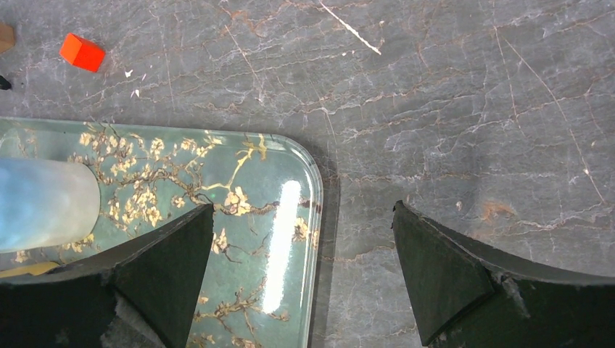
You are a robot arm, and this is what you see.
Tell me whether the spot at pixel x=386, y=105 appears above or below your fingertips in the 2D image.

above

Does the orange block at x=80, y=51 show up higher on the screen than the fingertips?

yes

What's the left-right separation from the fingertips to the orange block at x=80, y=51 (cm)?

left by 22.7 centimeters

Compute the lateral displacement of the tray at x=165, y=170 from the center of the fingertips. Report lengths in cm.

left by 13.0 centimeters

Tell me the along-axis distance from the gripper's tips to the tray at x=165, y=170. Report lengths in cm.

10.7 centimeters

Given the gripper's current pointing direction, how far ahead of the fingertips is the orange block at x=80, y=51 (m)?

0.214 meters

